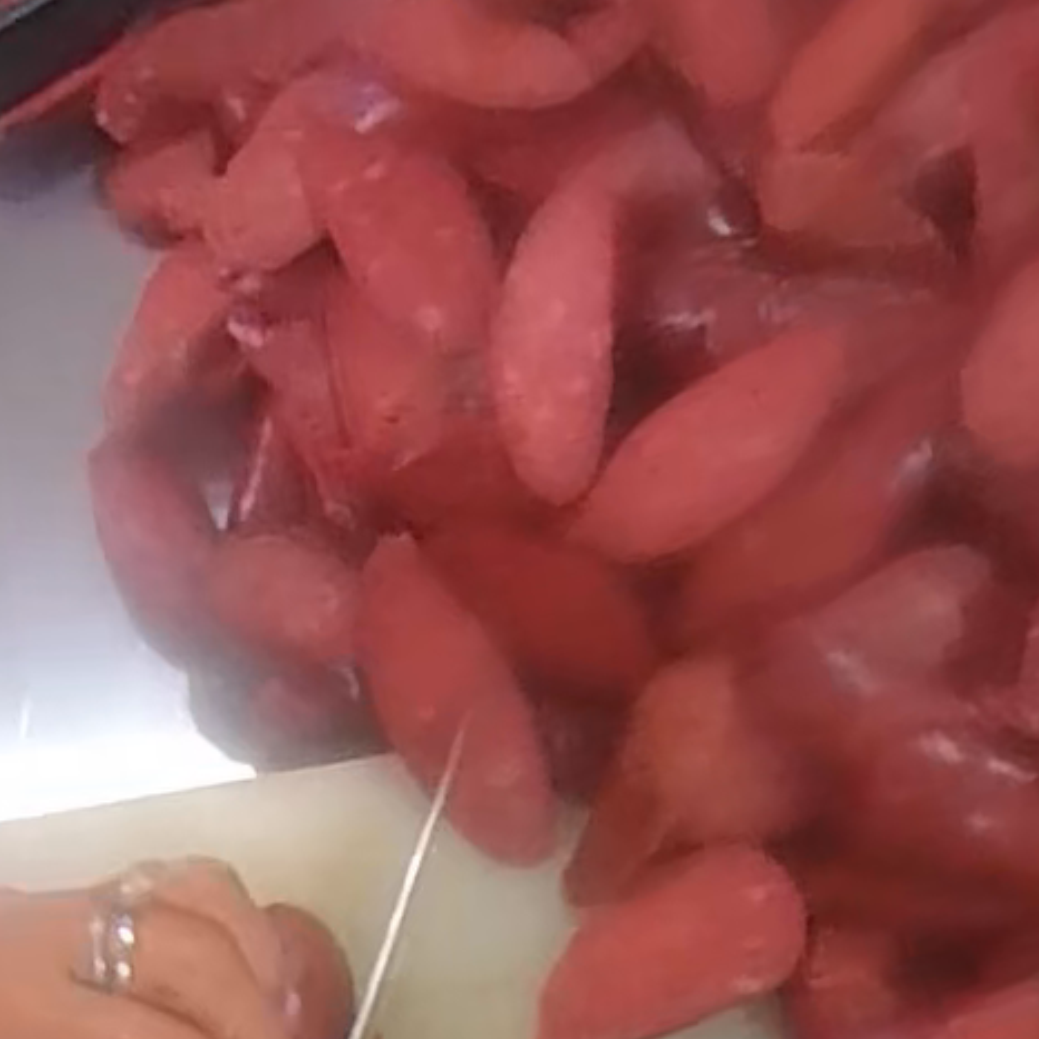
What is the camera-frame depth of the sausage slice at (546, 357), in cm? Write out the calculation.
Opposite edges: (574, 171), (557, 508)
True span parallel to the image plane ≈ 9.5 cm
Span in the image = √((574 − 557)² + (508 − 171)²) = 337 px
Focal length ≈ 1470 px
Depth = focal length × true span ÷ span in the image = 1470 × 9.5 ÷ 337 = 41.4 cm
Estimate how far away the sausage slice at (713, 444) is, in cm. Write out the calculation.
Opposite edges: (584, 544), (851, 351)
True span parallel to the image plane ≈ 8.7 cm
Span in the image = √((851 − 584)² + (544 − 351)²) = 329 px
Depth = focal length × true span ÷ span in the image = 1470 × 8.7 ÷ 329 = 38.9 cm
